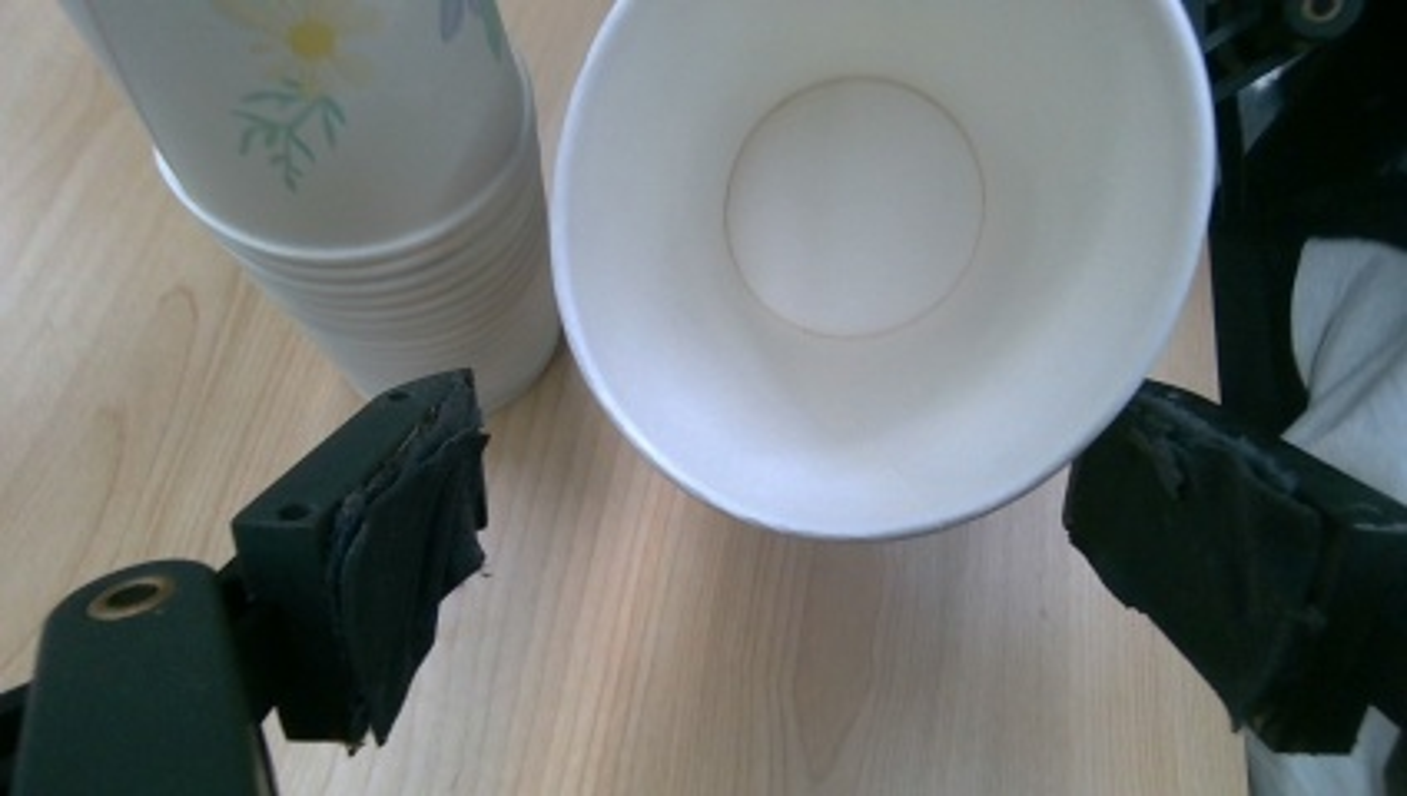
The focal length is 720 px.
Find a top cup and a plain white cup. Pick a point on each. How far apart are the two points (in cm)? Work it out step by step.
Top cup: pixel (330, 107), depth: about 10.8 cm
Plain white cup: pixel (881, 200), depth: about 9.9 cm
Difference across the image: about 8.3 cm
Depth difference = 10.8 - 9.9 = 0.9 cm
Distance = sqrt(difference across the image^2 + depth difference^2) = sqrt(8.3^2 + 0.9^2) = 8.3 cm
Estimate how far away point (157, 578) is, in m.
0.07
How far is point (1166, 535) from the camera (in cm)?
8.0
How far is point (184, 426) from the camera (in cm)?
21.2
